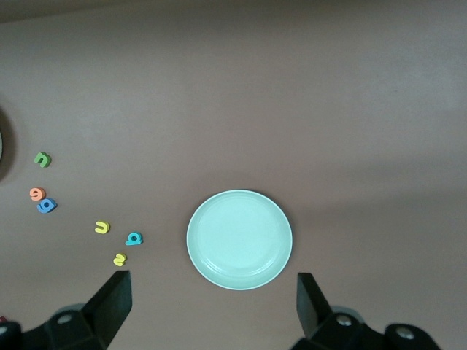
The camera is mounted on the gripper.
**Teleop here, how wide is the blue plate at (x=238, y=235) so I can set the jaws in m? Roughly is fine. Just the number.**
0.20

